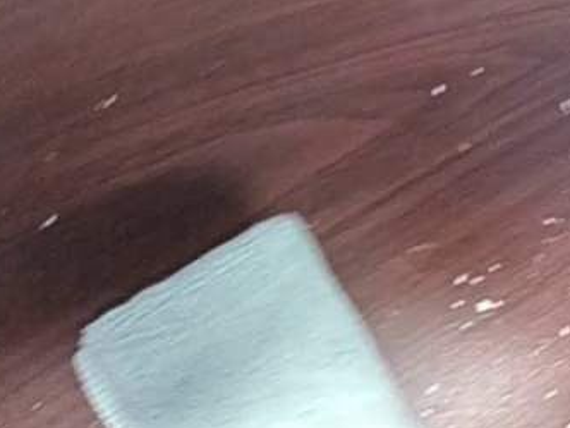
**What's the z-distance of the surface at x=169, y=207 from the camera, in centimeters? Return JSON.**
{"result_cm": 21}

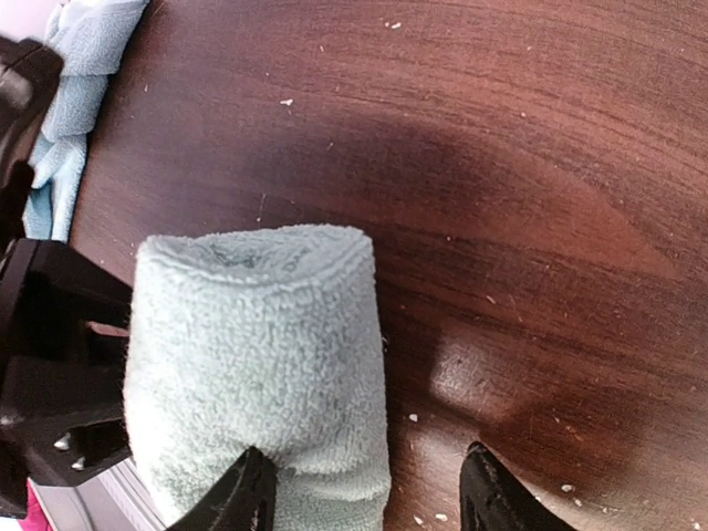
**What's the z-distance of the surface at x=482, y=332 from the camera, in centimeters? Return JSON.**
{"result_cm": 10}

